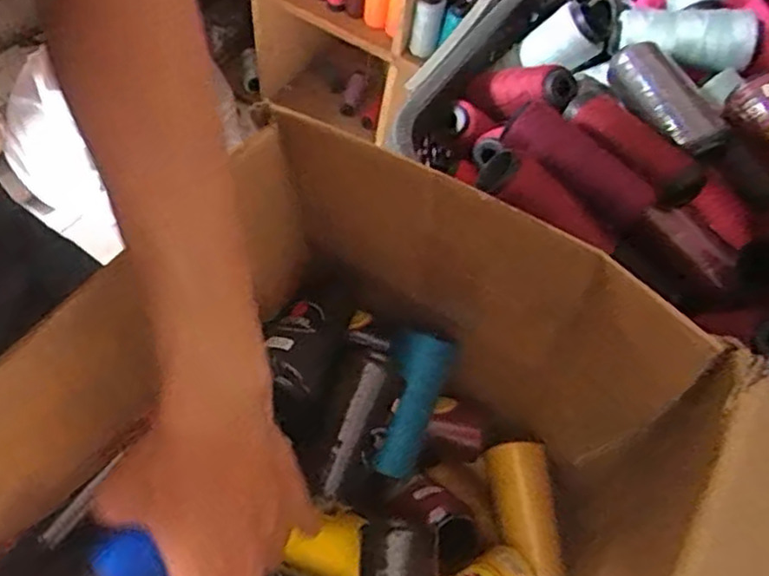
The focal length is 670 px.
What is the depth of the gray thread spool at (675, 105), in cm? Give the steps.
Opposite edges: (618, 52), (715, 148)
Actual size ≈ 10.7 cm
Size in the image = √((715 - 618)² + (148 - 52)²) = 136 px
Distance from the camera = focal length × actual size / size in the image = 670 × 10.7 / 136 = 52.7 cm
